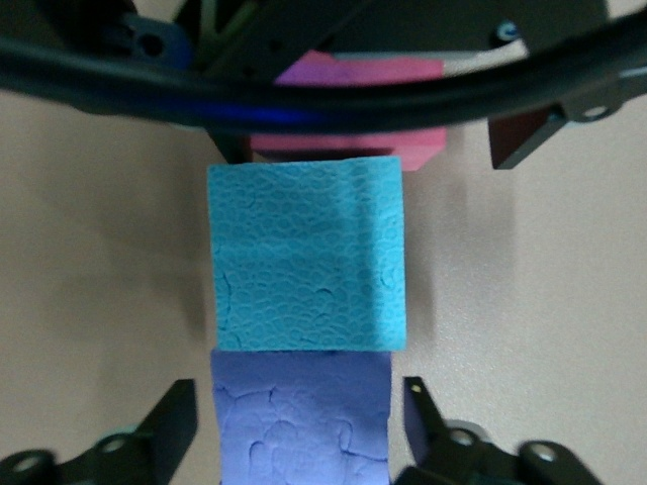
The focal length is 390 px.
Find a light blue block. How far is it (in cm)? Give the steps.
Position in the image: (308, 232)
Edge pixels: (214, 262), (403, 252)
Size in pixels = sqrt((403 - 214)**2 + (262 - 252)**2) = 189 px
True size ~ 5.7 cm
Depth = focal length * true size / size in pixels = 390 * 5.7 / 189 = 11.8 cm
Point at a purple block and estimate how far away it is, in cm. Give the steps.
Position in the image: (304, 414)
Edge pixels: (217, 417), (387, 417)
Size in pixels = 387 - 217 = 170 px
True size ~ 5.4 cm
Depth = focal length * true size / size in pixels = 390 * 5.4 / 170 = 12.4 cm
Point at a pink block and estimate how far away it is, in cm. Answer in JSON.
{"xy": [317, 70], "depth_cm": 11.7}
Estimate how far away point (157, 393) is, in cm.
18.8
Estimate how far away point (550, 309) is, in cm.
17.3
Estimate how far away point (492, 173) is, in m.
0.173
